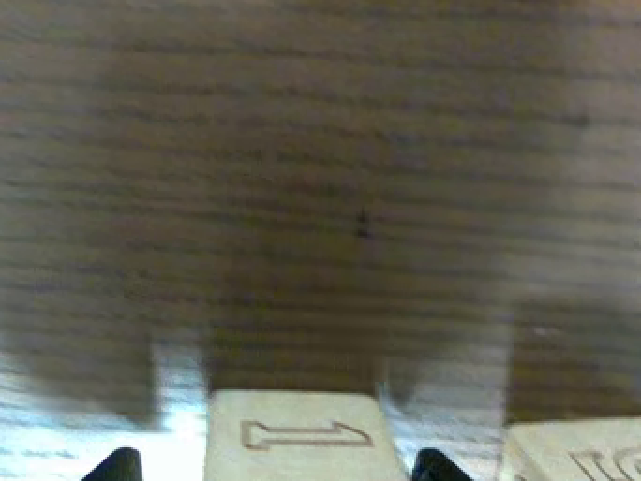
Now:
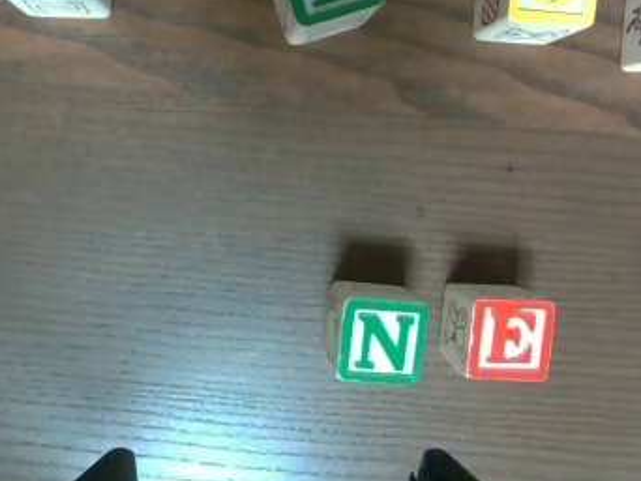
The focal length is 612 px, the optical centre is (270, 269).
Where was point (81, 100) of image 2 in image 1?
out of view
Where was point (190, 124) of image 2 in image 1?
out of view
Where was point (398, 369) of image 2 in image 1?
out of view
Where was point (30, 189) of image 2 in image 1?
out of view
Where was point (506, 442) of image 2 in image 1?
out of view
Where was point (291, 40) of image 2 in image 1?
out of view
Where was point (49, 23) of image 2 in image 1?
out of view
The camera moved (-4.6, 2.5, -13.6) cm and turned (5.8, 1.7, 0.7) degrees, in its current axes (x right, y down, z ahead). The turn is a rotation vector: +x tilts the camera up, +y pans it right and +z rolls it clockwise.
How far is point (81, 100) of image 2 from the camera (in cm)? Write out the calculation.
Match in image 1: out of view, so can't triangulate
Estimated depth ≈ 21.8 cm
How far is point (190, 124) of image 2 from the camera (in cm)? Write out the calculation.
Match in image 1: out of view, so can't triangulate
Estimated depth ≈ 22.3 cm
